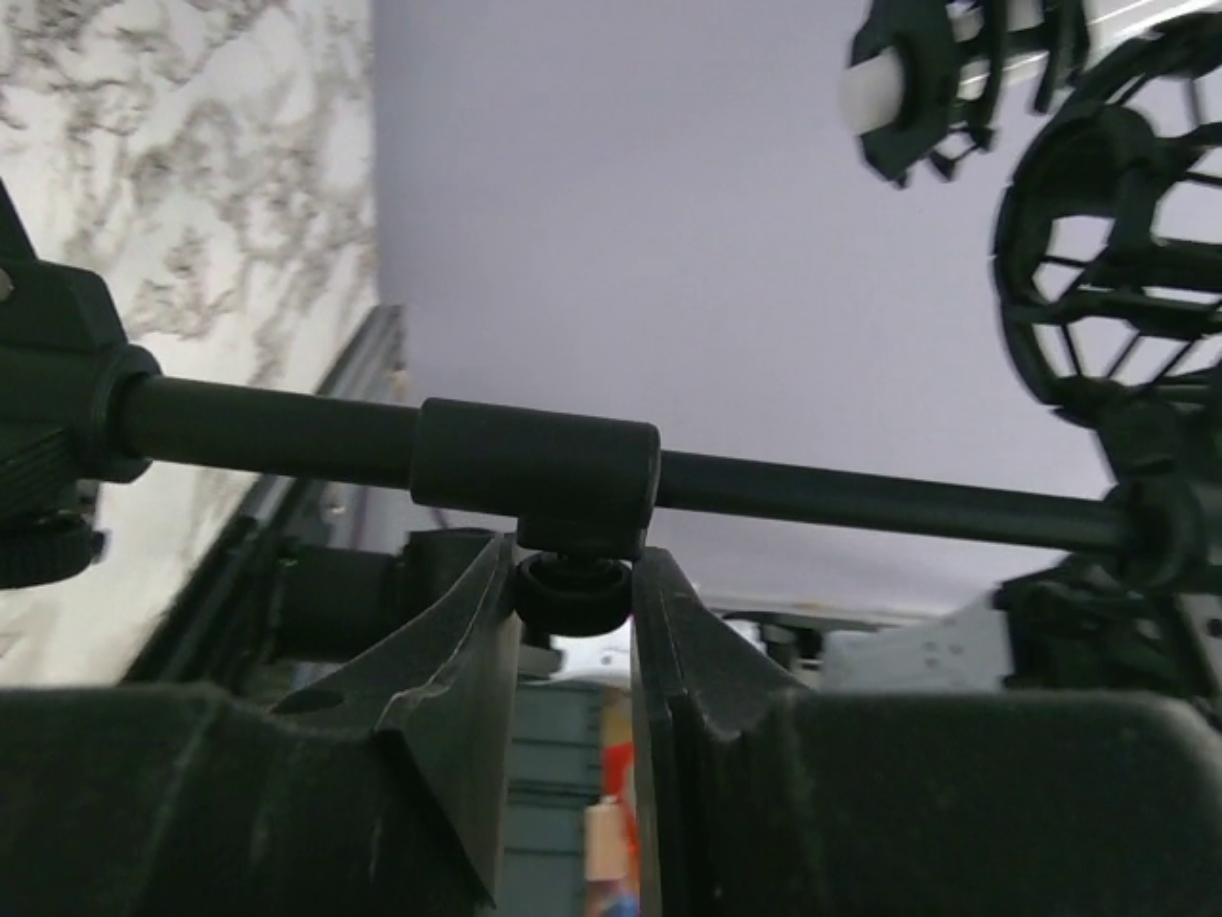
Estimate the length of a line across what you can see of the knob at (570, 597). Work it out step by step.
Actual span ≈ 1.3 cm
Opposite edges: (567, 634), (575, 558)
Span in pixels = √((575 - 567)² + (634 - 558)²) = 76 px
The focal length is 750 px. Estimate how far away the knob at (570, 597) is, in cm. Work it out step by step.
Depth = focal length · actual span / span in pixels = 750 · 1.3 / 76 = 12.8 cm
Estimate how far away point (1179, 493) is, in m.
0.146
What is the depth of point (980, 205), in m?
0.593
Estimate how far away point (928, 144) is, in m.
0.291
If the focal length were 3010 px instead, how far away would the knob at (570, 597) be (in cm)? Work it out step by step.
Depth = focal length · actual span / span in pixels = 3010 · 1.3 / 76 = 51.5 cm
